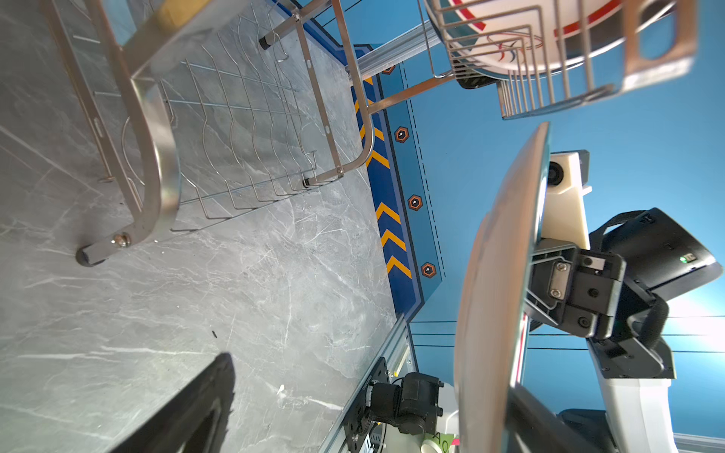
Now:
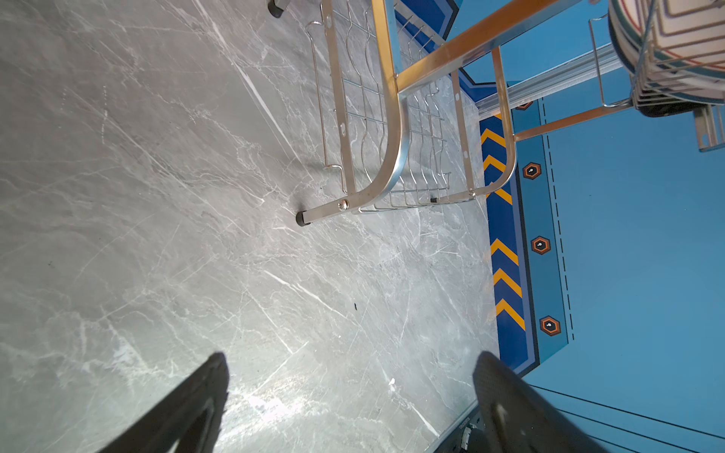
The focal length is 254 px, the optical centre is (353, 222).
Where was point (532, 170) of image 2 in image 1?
[402, 134]
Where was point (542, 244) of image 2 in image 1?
[416, 201]
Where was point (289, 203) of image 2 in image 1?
[55, 240]
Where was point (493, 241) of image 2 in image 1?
[378, 206]
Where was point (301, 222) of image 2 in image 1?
[87, 262]
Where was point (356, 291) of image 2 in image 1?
[212, 316]
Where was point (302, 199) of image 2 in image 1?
[84, 227]
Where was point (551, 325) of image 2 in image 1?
[429, 269]
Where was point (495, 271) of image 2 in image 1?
[383, 233]
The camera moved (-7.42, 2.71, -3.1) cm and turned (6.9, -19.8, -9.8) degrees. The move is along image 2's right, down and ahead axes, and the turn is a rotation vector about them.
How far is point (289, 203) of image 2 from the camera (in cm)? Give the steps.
Match in image 1: (55, 240)
Lens distortion: small
Without the rotation = (55, 240) rotated by (-6.9, 19.8, 9.8) degrees = (206, 230)
Parallax in x = 206 - 289 = -83 px
Pixels from centre = 206 - 353 = -147 px
Depth = (focal length · move right - pixels from centre · move ahead) / parallax = (254 · (-7.42) - (-147) · (-3.1)) / (-83) = (-1884.68 - 455.7) / (-83) = -2340.38 / (-83) = 28.2 cm
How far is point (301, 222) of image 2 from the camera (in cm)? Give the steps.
Match in image 1: (87, 262)
Lens distortion: small
Without the rotation = (87, 262) rotated by (-6.9, 19.8, 9.8) degrees = (220, 251)
Parallax in x = 220 - 301 = -81 px
Pixels from centre = 220 - 353 = -133 px
Depth = (focal length · move right - pixels from centre · move ahead) / parallax = (254 · (-7.42) - (-133) · (-3.1)) / (-81) = (-1884.68 - 412.3) / (-81) = -2296.98 / (-81) = 28.4 cm
